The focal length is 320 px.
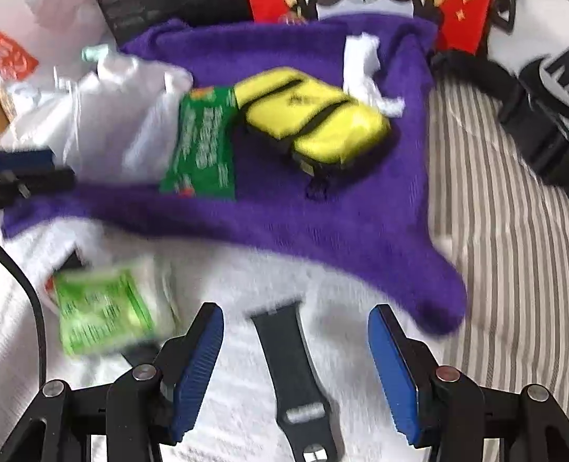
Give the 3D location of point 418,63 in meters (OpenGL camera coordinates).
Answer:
(0.101, 0.128, -0.207)

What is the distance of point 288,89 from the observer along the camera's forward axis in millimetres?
214

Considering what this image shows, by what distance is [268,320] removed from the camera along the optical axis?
0.556 ft

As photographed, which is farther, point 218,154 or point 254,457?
point 218,154

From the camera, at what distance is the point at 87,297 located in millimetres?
160

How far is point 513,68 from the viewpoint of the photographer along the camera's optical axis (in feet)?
0.64

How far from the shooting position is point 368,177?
0.611ft

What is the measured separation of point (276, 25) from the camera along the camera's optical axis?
0.859 ft

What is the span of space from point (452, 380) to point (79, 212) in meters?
0.27

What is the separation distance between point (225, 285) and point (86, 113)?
0.18m

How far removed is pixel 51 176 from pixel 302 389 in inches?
7.31

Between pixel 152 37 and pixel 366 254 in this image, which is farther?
pixel 152 37

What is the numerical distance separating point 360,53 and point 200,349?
0.810 ft

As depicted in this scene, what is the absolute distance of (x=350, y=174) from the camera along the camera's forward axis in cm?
19.2

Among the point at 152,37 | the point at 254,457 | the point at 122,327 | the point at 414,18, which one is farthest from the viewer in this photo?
the point at 152,37

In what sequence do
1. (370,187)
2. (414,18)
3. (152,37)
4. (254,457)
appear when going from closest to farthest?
1. (254,457)
2. (370,187)
3. (414,18)
4. (152,37)

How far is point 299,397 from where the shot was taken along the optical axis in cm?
14.6

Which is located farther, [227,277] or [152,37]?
[152,37]

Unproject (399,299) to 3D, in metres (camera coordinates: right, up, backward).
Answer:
(0.058, -0.035, -0.153)

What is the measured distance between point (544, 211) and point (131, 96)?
34.2cm

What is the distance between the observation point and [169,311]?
169 millimetres

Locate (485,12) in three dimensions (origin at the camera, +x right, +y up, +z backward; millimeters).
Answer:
(170, 188, -187)

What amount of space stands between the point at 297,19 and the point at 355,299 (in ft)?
0.85
